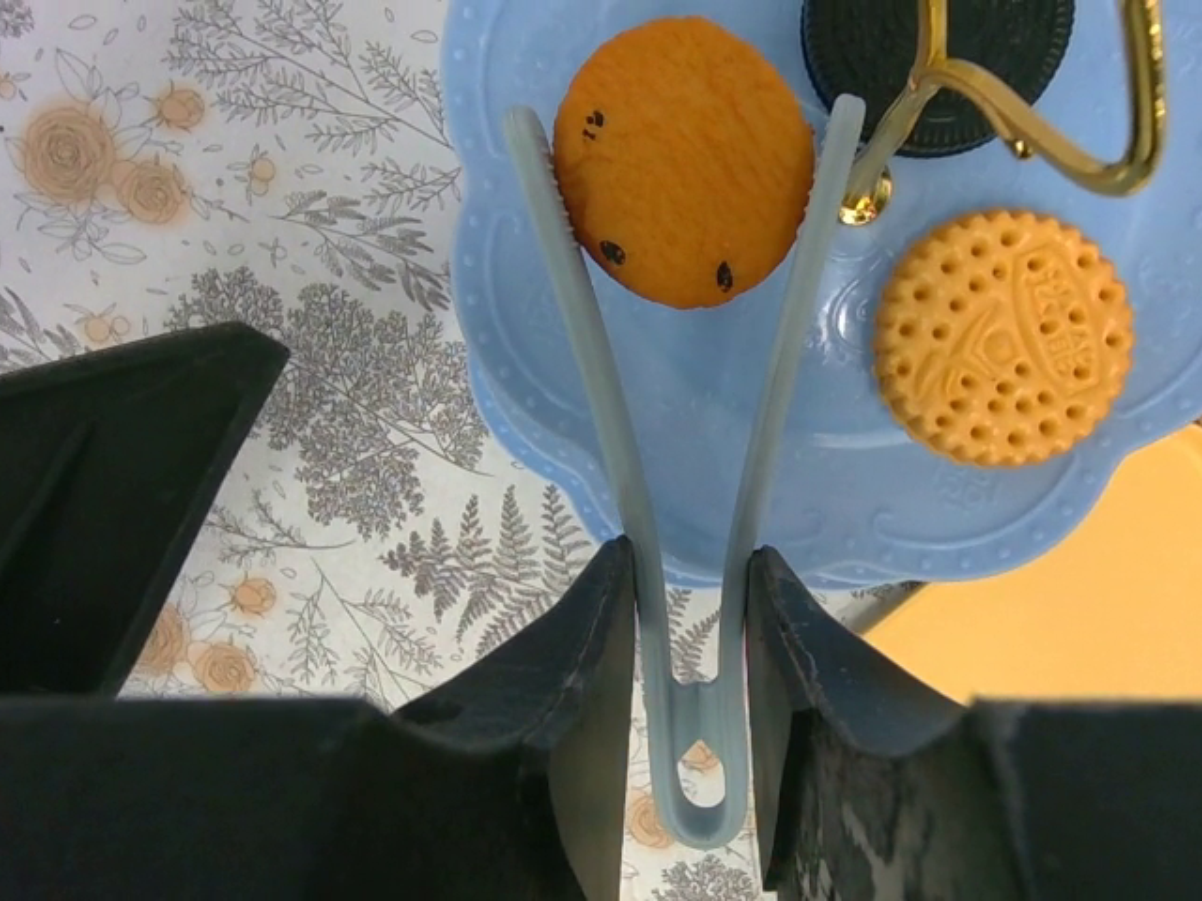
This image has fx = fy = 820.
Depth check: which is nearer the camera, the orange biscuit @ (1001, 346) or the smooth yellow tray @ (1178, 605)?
The orange biscuit is closer.
